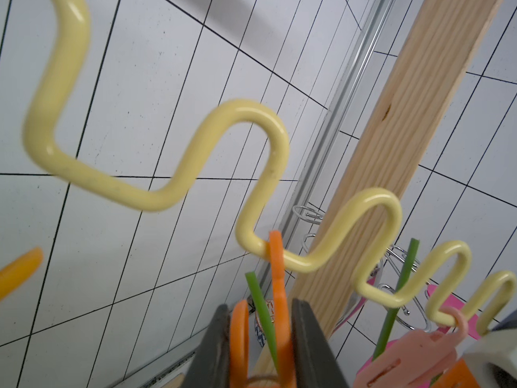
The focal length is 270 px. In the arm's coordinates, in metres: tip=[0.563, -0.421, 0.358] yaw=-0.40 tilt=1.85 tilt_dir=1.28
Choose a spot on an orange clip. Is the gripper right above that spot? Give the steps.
Orange clip: pixel (239, 363)
Spot straight below the gripper: (258, 313)
Error right in the picture ≈ -0.006 m
Error up in the picture ≈ -0.021 m
Picture right, in the arm's axes = (cos(yaw), sin(yaw)) = (cos(-0.40), sin(-0.40)) = (0.921, -0.389)
Picture up, in the arm's axes = (-sin(yaw), cos(yaw)) = (0.389, 0.921)
Move = error right × picture right + error up × picture up = -0.006 × (0.921, -0.389) + (-0.021) × (0.389, 0.921) = (-0.014, -0.017) m
Target = tip + move = (0.563, -0.421) + (-0.014, -0.017) = (0.549, -0.438) m
Distance to move = √((-0.014)² + (-0.017)²) = 0.022 m
Lined up (within 0.02 m)? 0.022 ≥ 0.02, so no
